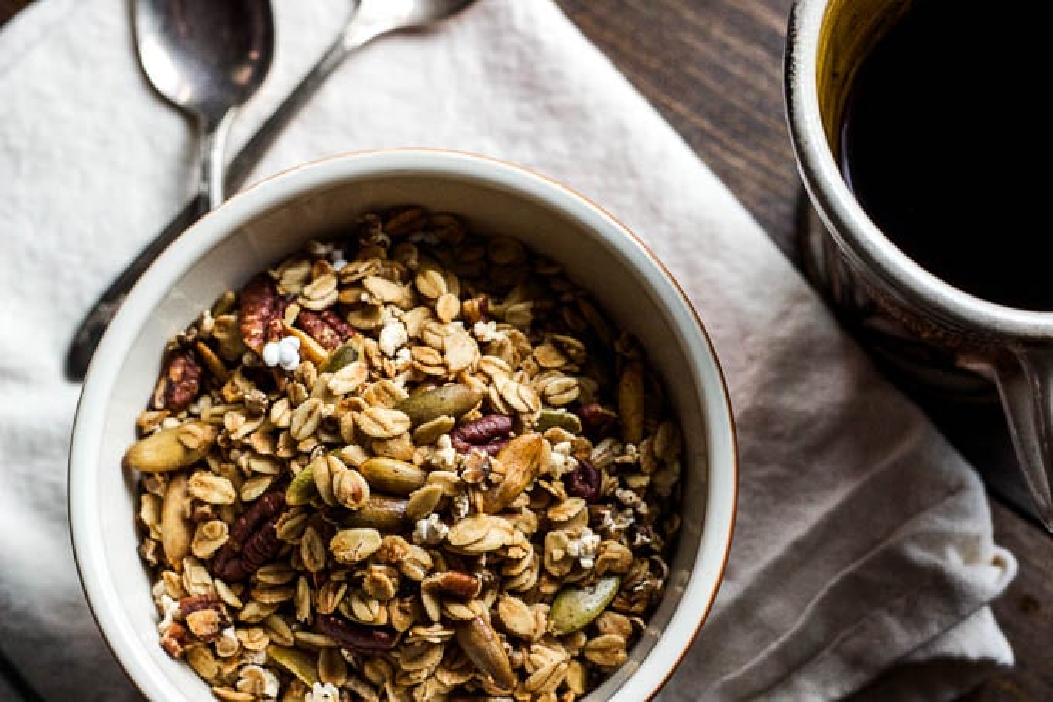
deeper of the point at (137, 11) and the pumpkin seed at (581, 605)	The point at (137, 11)
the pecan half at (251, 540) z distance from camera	352 mm
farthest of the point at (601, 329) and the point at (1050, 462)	The point at (601, 329)
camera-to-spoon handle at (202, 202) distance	402 mm
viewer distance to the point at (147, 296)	351 mm
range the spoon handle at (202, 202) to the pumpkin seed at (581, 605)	130 mm
